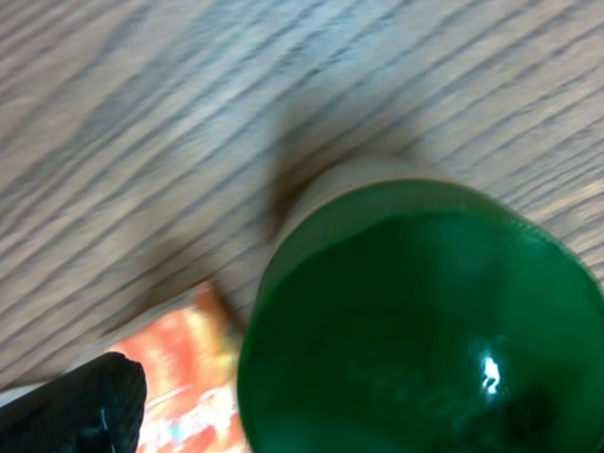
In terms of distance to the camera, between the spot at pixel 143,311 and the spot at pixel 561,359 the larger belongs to the spot at pixel 143,311.
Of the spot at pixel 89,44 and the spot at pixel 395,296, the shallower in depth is the spot at pixel 395,296.
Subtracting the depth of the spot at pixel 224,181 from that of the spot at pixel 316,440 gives -0.082 meters.
